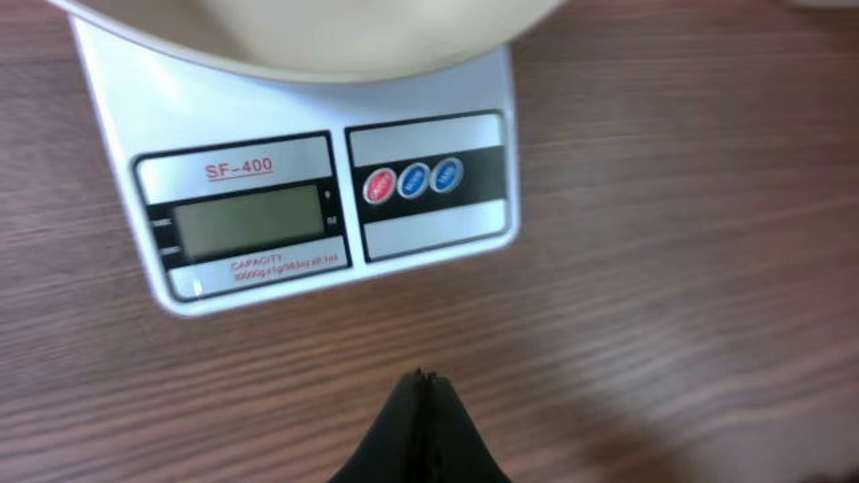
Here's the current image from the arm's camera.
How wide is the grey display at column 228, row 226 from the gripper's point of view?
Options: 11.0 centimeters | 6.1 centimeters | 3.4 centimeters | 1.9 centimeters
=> 1.9 centimeters
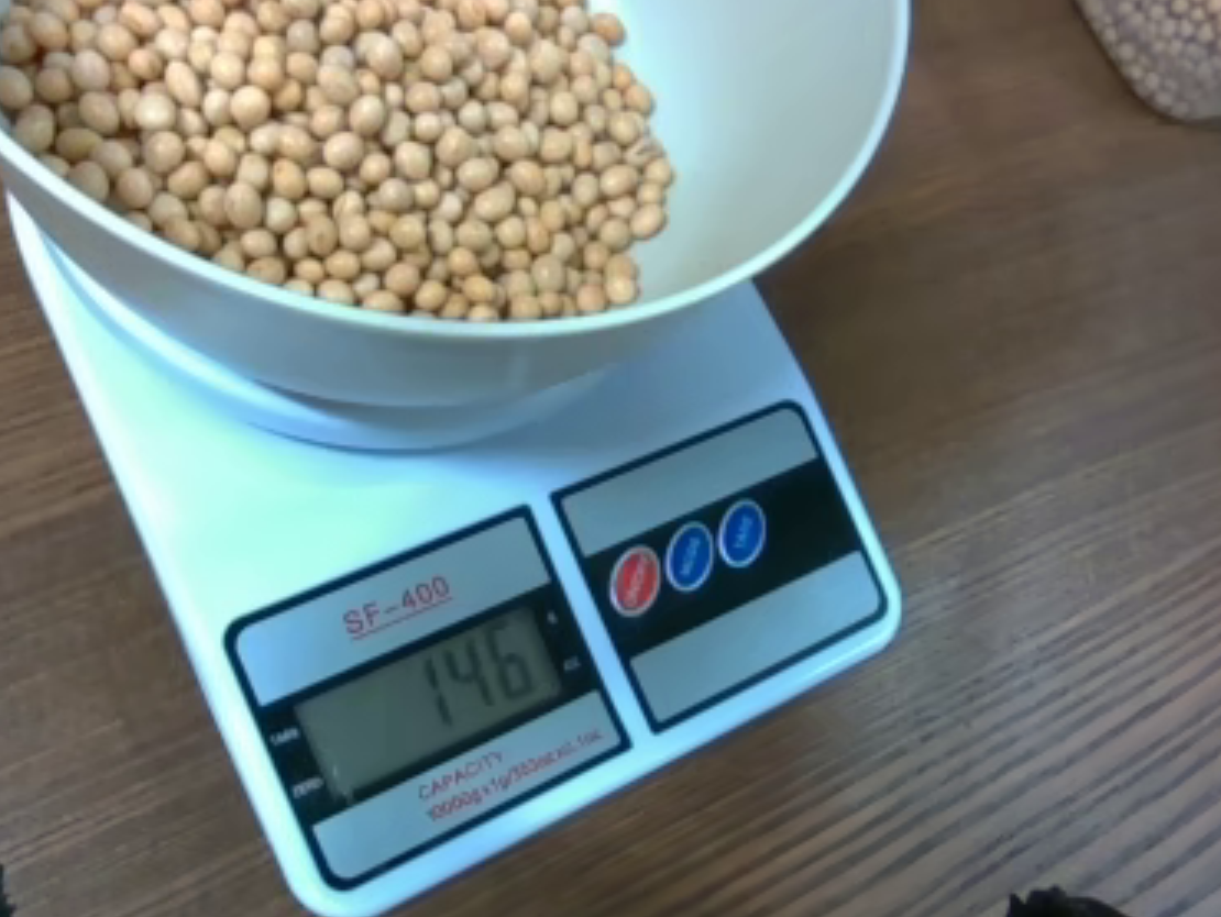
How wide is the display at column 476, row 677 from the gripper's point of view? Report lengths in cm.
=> 2.0 centimeters
